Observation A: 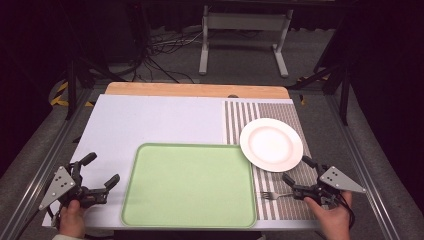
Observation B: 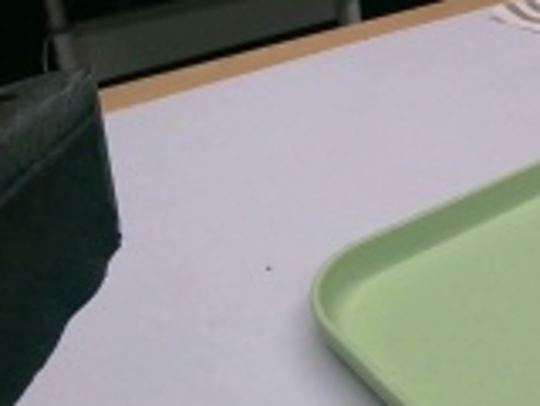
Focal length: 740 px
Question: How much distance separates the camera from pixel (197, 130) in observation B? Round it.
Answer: Pixel (197, 130) in observation B sits about 43cm away.

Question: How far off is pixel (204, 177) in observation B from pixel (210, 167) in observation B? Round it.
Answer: roughly 1cm

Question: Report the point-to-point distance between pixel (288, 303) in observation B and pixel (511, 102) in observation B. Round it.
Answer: Roughly 20cm.

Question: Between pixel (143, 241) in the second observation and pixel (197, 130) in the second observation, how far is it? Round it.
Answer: Looks like 12cm.

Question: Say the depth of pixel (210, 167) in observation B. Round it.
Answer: Approximately 38cm.

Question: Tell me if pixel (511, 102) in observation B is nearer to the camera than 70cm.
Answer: yes

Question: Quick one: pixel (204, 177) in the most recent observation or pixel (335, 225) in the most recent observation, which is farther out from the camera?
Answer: Pixel (204, 177) in the most recent observation sits farther back.

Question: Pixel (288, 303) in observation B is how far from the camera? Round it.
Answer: Its depth is about 27cm.

